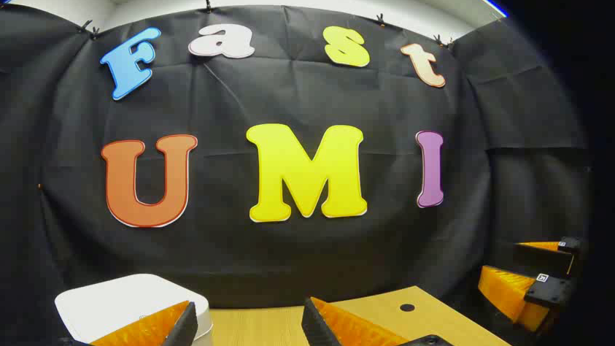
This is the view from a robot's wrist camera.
The distance between the lens and the spot at pixel column 101, row 248 is 451 mm.
For the spot at pixel column 387, row 290 versus the spot at pixel column 144, row 71, the deeper object is the spot at pixel column 387, row 290.
Between the spot at pixel column 283, row 126 and the spot at pixel column 387, row 290, the distance is 705 mm.
Ranking the spot at pixel column 360, row 42 and the spot at pixel column 249, row 236 by depth, the farther comes out as the spot at pixel column 360, row 42.
From the lens, the spot at pixel column 283, row 126 is about 635 mm away.
In the real scene, the spot at pixel column 249, row 236 and the spot at pixel column 360, row 42 are separated by 899 mm, point to point.
The spot at pixel column 326, row 266 lies at roughly 637 mm from the camera.
